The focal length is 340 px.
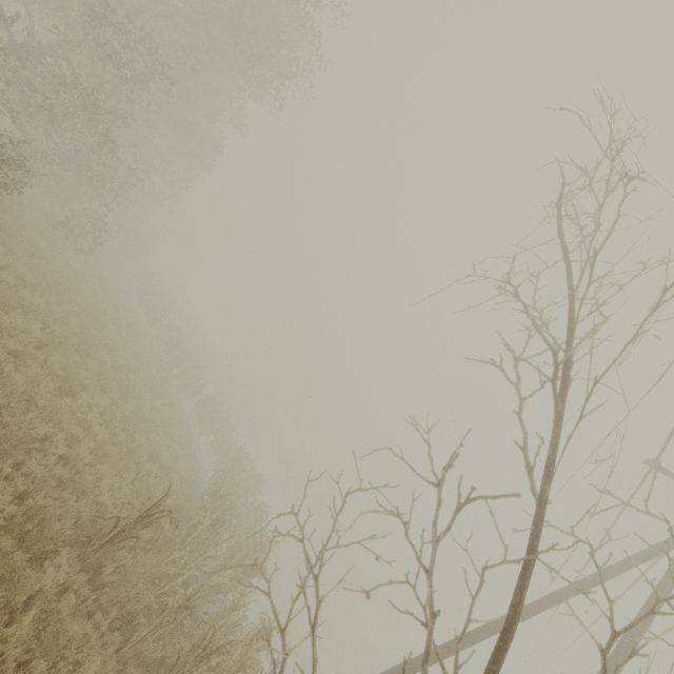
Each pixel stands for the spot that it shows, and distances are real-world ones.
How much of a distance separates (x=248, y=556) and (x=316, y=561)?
8502 mm

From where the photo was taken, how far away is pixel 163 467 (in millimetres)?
10492

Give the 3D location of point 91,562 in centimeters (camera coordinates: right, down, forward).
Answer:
(-447, 410, 612)

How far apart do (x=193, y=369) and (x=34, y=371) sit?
13.8 m

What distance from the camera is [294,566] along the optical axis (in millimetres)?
21578

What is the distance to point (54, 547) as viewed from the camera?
5586mm

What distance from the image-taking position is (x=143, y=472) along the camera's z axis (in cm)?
984

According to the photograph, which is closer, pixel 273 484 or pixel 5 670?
pixel 5 670

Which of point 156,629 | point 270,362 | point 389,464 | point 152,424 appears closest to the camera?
point 156,629

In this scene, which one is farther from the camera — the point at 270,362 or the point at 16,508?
the point at 270,362

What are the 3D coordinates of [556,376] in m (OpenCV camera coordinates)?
(2.51, 0.45, 3.86)

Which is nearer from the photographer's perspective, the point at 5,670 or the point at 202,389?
the point at 5,670

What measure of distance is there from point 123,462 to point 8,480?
3.12 metres

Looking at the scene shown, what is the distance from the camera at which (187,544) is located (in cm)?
814

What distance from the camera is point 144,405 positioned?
12.5m

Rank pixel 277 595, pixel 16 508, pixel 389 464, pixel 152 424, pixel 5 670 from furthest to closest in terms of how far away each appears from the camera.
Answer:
1. pixel 389 464
2. pixel 277 595
3. pixel 152 424
4. pixel 16 508
5. pixel 5 670

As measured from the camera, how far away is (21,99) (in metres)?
11.7

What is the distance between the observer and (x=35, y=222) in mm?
14305

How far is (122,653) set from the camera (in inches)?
228
